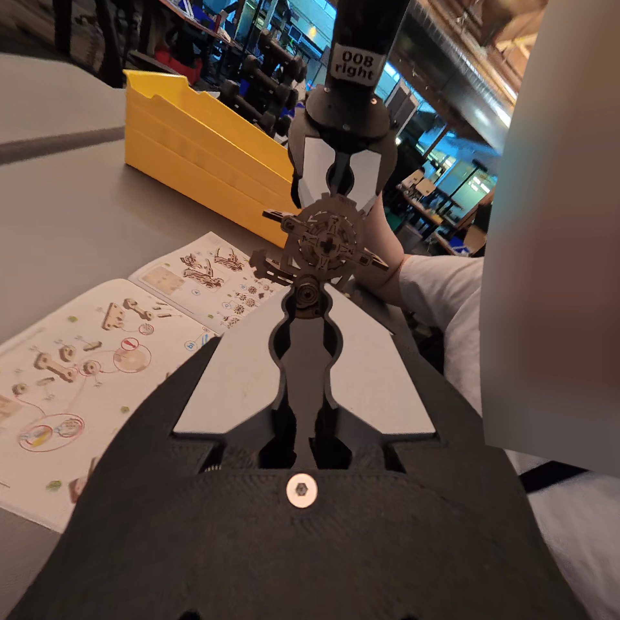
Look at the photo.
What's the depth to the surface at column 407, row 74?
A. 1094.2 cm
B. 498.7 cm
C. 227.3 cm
B
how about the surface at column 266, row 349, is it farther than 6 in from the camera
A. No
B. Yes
A
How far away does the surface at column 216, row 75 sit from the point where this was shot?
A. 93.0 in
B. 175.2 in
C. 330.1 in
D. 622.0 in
B
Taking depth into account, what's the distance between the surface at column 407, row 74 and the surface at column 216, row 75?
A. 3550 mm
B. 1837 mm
A
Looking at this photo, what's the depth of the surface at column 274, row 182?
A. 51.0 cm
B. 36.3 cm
B
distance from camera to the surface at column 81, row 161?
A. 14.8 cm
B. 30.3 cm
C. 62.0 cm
B
